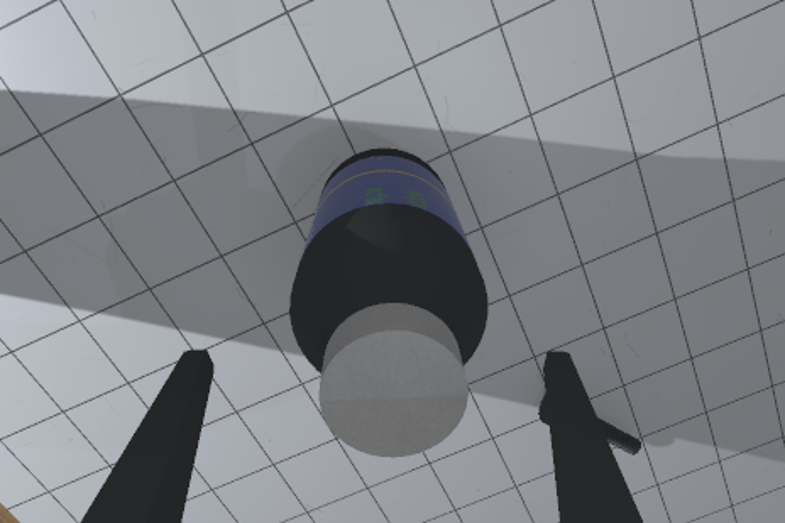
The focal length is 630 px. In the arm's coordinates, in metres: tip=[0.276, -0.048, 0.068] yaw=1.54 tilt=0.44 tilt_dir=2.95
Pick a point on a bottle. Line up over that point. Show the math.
Bottle: at (388, 305)
Where the gripper would land: (378, 339)
Gap right in the image ~ 0.003 m
Gap up in the image ~ 0.008 m
Image right, in the arm's axes = (cos(yaw), sin(yaw)) = (cos(1.54), sin(1.54)) = (0.031, 1.000)
Image up, in the arm's axes = (-sin(yaw), cos(yaw)) = (-1.000, 0.031)
Move = gap right * image right + gap up * image up = 0.003 * (0.031, 1.000) + 0.008 * (-1.000, 0.031) = (-0.008, 0.003) m
Target = tip + move = (0.276, -0.048) + (-0.008, 0.003) = (0.268, -0.045) m
Length of the move = sqrt((-0.008)**2 + 0.003**2) = 0.009 m
Already lined up (within 0.02 m)? 0.009 < 0.02, so yes
